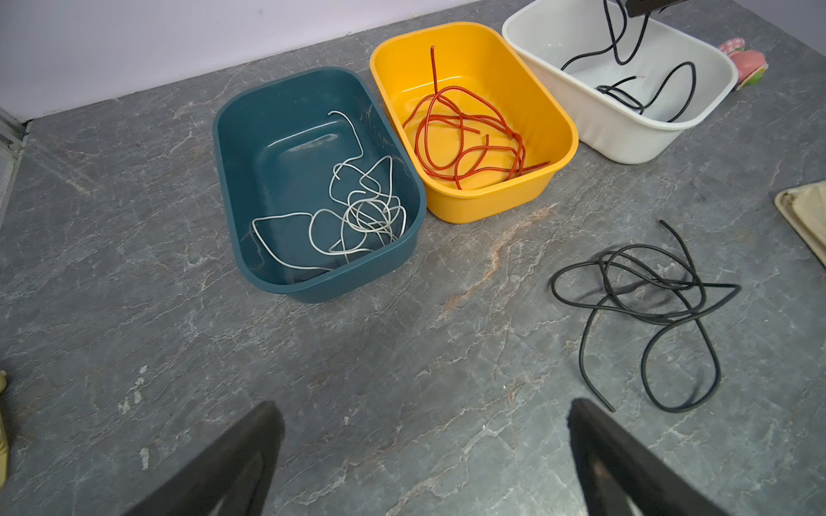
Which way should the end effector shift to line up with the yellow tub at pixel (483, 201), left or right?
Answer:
right
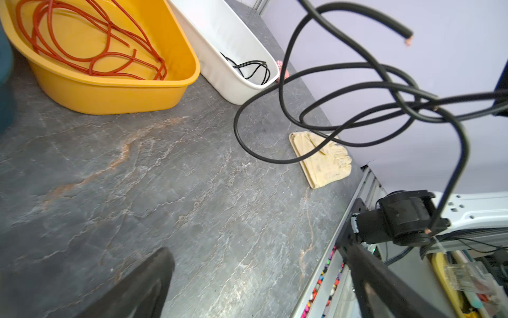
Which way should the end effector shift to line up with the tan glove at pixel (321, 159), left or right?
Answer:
right
